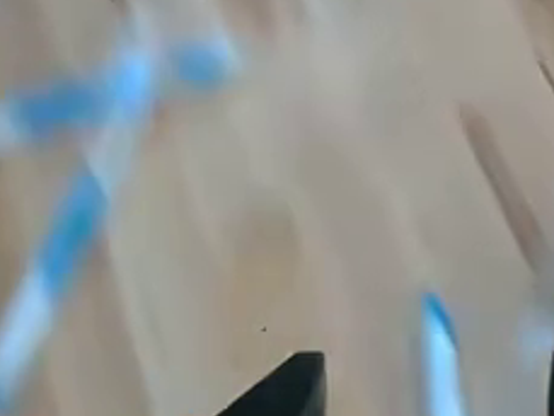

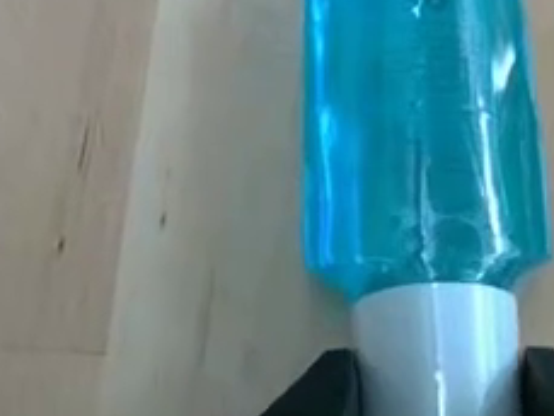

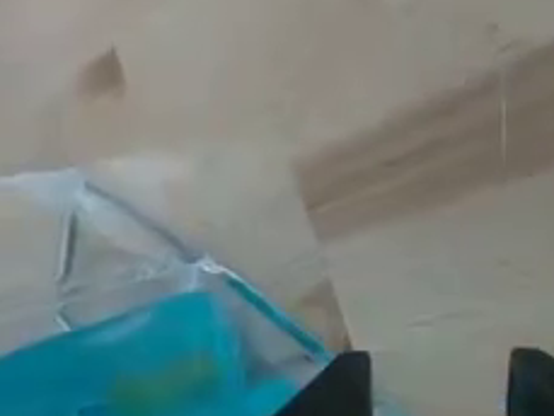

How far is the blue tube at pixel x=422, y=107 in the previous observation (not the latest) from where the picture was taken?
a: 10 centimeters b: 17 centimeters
a
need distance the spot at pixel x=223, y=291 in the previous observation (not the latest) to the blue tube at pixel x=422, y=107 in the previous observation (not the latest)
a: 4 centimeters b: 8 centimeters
a
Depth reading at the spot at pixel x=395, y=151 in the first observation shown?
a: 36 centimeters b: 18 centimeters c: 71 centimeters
a
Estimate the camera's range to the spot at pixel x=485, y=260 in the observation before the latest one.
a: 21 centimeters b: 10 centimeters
b
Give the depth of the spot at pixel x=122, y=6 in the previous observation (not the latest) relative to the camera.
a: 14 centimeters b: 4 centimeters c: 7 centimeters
a
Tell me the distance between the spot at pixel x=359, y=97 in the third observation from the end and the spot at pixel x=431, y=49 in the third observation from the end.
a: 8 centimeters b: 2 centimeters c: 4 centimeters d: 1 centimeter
c
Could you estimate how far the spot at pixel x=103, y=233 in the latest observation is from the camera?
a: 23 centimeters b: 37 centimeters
a
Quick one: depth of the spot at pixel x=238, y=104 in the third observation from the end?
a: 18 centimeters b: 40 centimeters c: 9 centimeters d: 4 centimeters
b
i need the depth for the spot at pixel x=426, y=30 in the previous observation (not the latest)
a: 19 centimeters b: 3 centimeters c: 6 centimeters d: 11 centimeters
d
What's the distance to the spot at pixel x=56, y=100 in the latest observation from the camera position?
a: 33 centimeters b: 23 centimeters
b
